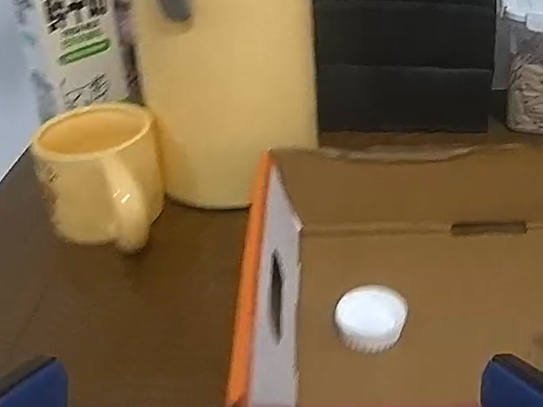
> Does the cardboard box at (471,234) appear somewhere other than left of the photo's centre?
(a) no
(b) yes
(b) yes
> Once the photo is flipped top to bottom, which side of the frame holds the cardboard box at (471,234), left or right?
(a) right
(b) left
(a) right
